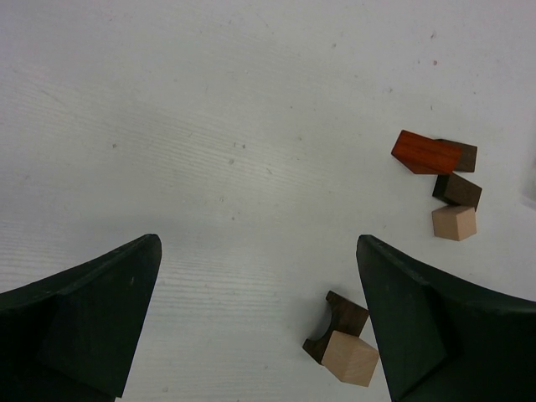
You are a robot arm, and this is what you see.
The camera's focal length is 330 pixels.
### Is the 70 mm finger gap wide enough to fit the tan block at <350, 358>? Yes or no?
yes

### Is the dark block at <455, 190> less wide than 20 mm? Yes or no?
no

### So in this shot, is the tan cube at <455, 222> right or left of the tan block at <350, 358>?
right

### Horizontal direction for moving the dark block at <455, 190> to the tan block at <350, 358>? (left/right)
left

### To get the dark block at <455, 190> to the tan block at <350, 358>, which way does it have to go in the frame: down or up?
down

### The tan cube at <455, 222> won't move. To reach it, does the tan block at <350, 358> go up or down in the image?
up

